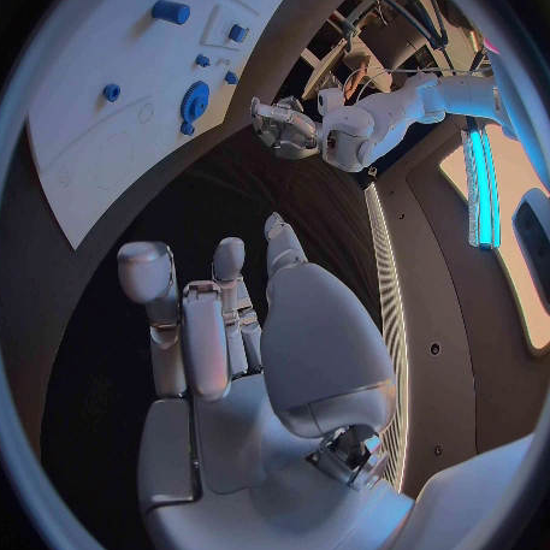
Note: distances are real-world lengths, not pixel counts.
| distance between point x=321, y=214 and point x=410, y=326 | 117.8 centimeters |
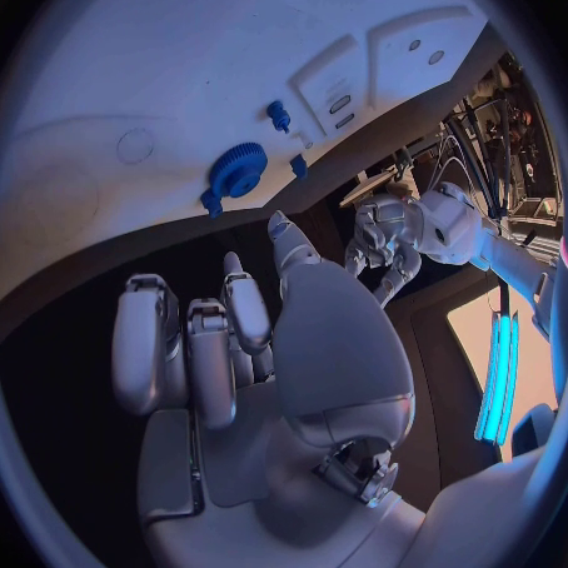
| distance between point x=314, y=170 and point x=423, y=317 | 253.8 centimeters |
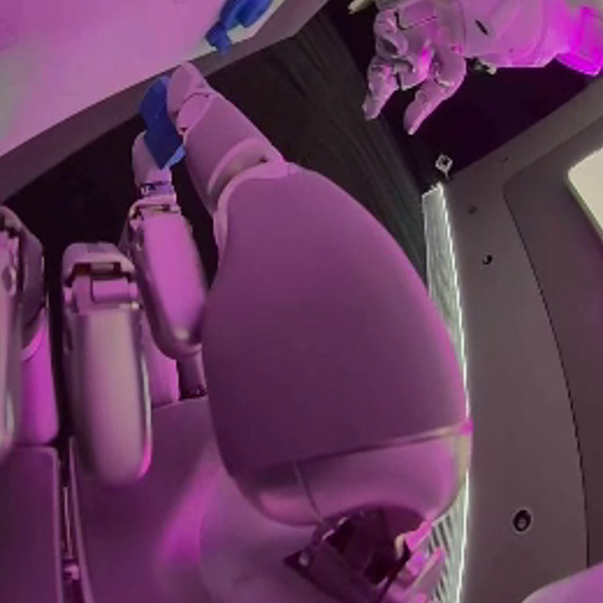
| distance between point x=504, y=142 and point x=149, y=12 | 331.8 centimeters |
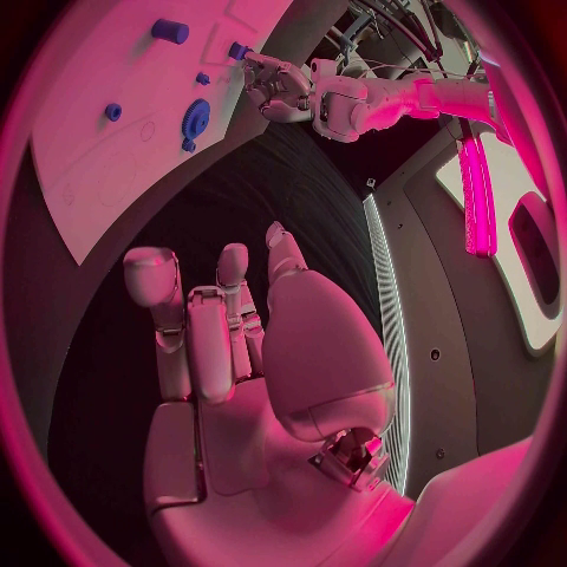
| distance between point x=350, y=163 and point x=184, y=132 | 294.6 centimeters |
